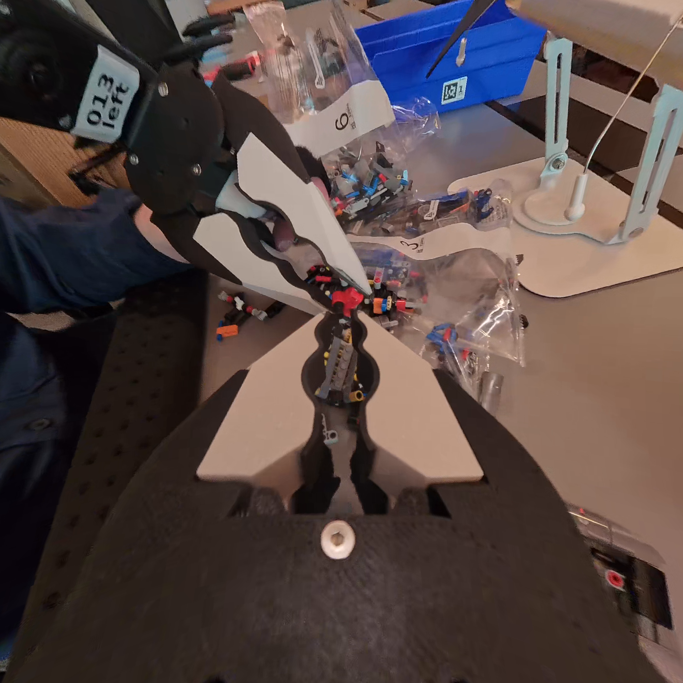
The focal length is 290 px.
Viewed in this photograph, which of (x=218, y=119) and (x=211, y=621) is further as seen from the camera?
(x=218, y=119)

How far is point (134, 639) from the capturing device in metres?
0.039

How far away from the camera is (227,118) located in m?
0.150

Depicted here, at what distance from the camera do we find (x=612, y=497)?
17.9 centimetres

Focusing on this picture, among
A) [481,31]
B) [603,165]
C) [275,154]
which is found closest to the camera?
[275,154]

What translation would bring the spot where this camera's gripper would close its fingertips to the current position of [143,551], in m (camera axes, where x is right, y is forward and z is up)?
(-0.036, -0.102, -0.052)

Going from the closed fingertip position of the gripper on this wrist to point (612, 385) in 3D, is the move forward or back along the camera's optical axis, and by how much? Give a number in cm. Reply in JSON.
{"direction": "forward", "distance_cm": 6.4}

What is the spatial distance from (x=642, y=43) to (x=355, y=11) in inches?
53.16

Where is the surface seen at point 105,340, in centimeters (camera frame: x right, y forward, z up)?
(-33.6, 40.9, 0.1)

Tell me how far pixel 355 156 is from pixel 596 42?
213 mm

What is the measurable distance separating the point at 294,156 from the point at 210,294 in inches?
9.65

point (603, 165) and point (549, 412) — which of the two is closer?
point (549, 412)

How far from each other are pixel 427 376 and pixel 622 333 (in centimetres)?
25.3

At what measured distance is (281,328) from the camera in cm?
30.0

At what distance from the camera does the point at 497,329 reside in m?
0.215

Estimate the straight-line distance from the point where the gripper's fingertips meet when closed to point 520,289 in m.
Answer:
0.220

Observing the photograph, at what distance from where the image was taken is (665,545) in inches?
6.42

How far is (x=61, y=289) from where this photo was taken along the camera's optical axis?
329mm

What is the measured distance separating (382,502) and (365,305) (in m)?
0.170

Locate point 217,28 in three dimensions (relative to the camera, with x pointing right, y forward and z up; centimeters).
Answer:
(-56.2, 129.8, 141.6)

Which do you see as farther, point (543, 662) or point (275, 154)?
point (275, 154)

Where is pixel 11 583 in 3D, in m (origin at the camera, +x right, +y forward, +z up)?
(-0.301, 0.261, -0.221)

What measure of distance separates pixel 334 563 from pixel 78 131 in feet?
0.671

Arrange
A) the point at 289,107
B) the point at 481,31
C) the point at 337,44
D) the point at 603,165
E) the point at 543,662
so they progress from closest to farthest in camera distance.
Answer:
the point at 543,662 < the point at 337,44 < the point at 289,107 < the point at 603,165 < the point at 481,31

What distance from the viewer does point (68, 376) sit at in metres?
0.316

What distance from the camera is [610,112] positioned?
1.422ft

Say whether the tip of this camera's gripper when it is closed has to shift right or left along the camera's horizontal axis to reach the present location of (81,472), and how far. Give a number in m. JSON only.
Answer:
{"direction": "left", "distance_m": 0.202}
